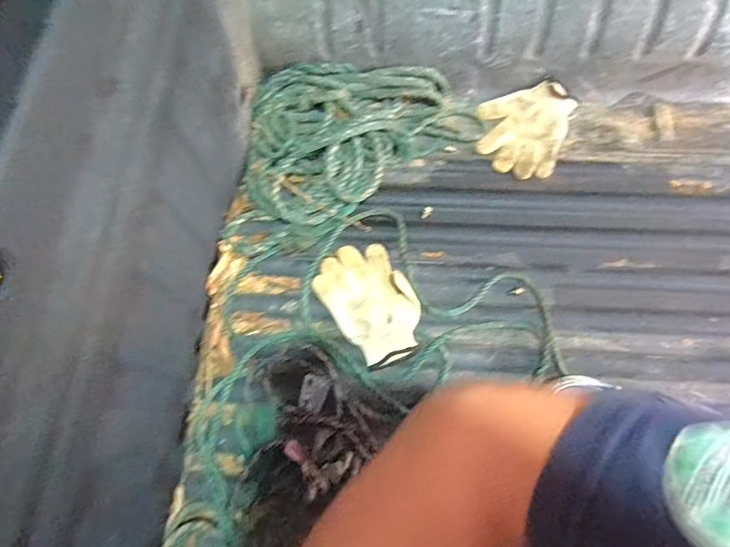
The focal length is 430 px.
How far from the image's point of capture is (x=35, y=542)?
0.301 m

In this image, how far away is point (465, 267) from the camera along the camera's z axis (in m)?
0.750

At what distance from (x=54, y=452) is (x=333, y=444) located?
0.377 m

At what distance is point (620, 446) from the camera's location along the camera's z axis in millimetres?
169

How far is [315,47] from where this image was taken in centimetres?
81.2

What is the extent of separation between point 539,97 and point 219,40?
591 millimetres

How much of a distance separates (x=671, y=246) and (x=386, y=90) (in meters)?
0.588

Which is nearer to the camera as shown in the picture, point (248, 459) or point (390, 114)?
point (248, 459)

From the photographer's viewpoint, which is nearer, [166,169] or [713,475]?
[713,475]

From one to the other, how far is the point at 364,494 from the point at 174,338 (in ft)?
1.469

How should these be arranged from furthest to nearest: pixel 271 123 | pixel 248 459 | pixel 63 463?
pixel 271 123 → pixel 248 459 → pixel 63 463

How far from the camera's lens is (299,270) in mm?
754

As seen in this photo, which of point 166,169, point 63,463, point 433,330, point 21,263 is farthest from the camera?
point 433,330

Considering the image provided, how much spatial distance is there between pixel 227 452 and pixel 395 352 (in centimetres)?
29.8

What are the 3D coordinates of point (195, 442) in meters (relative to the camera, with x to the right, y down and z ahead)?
(-0.258, 0.258, 0.653)

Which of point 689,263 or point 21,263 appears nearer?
point 21,263

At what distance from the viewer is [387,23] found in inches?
29.44

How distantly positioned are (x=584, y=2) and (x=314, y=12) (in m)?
0.451

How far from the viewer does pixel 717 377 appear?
0.675 meters

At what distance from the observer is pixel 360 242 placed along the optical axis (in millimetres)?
758

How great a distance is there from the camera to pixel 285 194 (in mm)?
779

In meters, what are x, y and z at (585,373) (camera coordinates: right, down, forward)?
(0.349, 0.158, 0.679)

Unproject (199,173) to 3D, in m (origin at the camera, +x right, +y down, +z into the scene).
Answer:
(-0.227, -0.137, 0.590)
